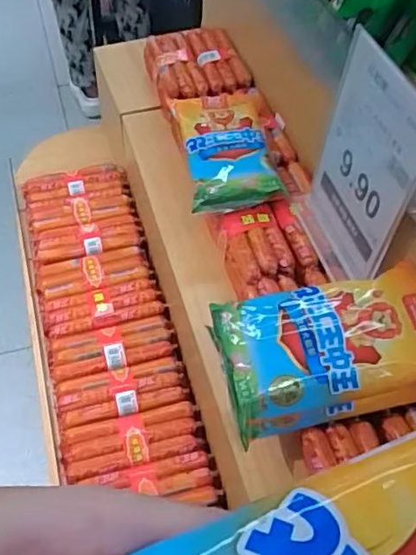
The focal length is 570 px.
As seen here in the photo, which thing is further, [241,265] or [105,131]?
[105,131]

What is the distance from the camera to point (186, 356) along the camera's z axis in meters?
0.792

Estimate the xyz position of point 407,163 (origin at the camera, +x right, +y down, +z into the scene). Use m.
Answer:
(0.169, -0.098, 0.508)

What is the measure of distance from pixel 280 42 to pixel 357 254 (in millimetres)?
485

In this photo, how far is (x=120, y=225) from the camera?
92.0cm

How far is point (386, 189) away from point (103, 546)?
461 millimetres

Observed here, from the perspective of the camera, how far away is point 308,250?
0.673 metres

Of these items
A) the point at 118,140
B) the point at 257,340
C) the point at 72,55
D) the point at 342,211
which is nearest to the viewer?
the point at 257,340

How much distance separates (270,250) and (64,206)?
0.428 metres

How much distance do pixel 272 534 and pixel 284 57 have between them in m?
0.938

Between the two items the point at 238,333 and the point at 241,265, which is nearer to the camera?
the point at 238,333

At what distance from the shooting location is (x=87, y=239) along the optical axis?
35.03 inches

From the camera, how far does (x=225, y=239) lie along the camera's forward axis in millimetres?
693

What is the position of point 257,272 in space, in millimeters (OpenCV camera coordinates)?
(54, -6, 647)

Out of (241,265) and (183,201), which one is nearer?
(241,265)

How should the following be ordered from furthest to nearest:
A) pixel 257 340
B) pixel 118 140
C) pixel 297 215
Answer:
pixel 118 140, pixel 297 215, pixel 257 340

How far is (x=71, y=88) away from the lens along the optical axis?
2.574 meters

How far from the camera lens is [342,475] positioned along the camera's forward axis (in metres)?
0.149

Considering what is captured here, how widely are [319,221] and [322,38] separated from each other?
0.648 feet

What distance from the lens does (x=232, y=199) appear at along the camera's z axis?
0.679 m

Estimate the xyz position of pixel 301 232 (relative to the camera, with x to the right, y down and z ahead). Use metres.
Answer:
(0.107, -0.052, 0.683)

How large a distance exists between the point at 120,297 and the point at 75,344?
0.319 ft

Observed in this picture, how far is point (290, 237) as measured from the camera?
68.0 centimetres
